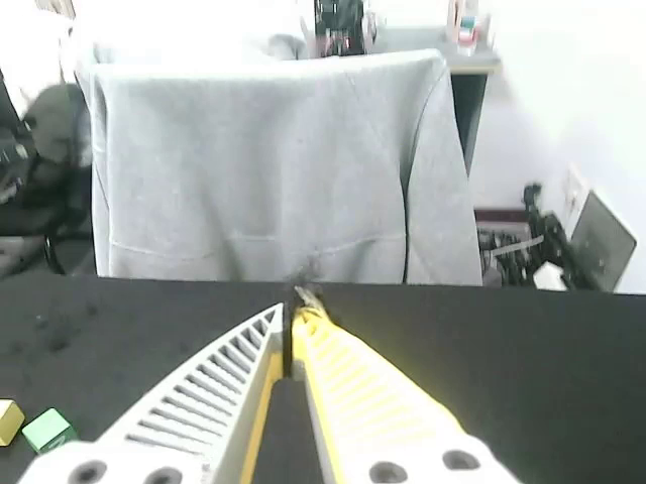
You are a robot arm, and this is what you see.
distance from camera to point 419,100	25.3 inches
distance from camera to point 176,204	26.6 inches
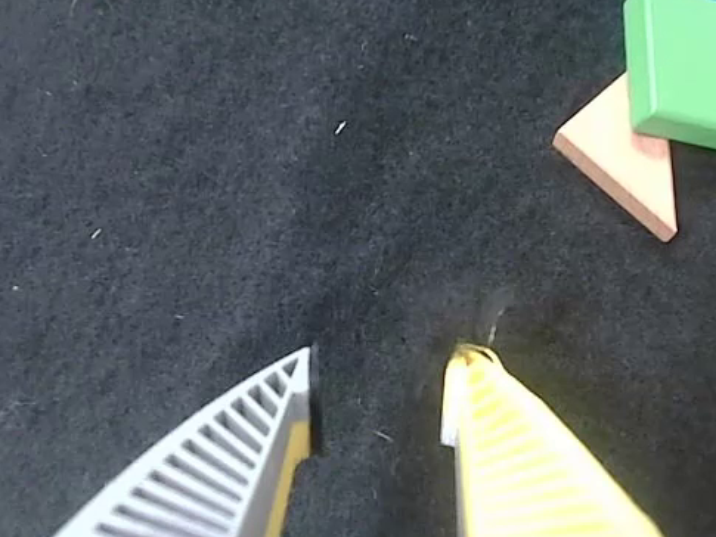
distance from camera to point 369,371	5.9 inches
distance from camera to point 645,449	5.5 inches
